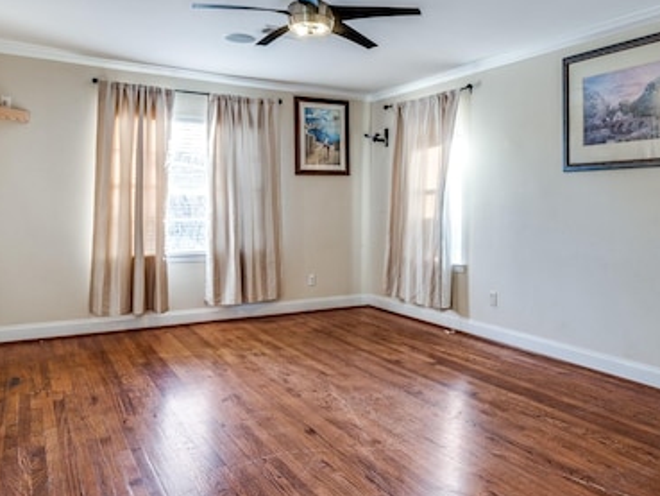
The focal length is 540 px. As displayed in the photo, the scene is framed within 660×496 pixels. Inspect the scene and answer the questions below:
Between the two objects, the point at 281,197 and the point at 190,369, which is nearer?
the point at 190,369

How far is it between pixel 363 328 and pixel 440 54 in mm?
2750

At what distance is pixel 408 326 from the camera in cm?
551

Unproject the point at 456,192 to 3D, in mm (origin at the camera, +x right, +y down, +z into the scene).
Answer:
(1257, -550, 5147)

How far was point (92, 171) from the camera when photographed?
5251 mm

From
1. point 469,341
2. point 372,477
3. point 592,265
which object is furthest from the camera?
point 469,341

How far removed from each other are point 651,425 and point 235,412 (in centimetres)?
240

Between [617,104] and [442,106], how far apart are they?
1890 millimetres

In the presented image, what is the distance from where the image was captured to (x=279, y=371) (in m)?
4.15

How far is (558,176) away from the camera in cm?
409

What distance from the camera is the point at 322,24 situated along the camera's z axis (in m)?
3.02

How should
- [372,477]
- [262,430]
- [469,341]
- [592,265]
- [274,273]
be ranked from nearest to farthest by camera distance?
[372,477] → [262,430] → [592,265] → [469,341] → [274,273]

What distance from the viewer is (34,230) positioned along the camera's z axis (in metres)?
5.11

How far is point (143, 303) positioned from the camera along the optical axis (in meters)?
5.44

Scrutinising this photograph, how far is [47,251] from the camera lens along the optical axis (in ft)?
17.0

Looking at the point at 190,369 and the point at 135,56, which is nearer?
the point at 190,369

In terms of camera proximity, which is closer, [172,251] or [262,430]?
[262,430]

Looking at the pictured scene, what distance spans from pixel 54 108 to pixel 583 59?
458cm

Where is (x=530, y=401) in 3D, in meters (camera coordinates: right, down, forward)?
(1.27, 0.96, 3.35)

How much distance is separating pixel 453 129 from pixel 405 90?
1102 millimetres

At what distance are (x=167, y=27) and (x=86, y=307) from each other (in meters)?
2.72

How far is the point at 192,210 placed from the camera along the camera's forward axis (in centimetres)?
570

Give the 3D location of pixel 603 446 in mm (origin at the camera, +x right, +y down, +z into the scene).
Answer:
(1410, 1014, 2717)
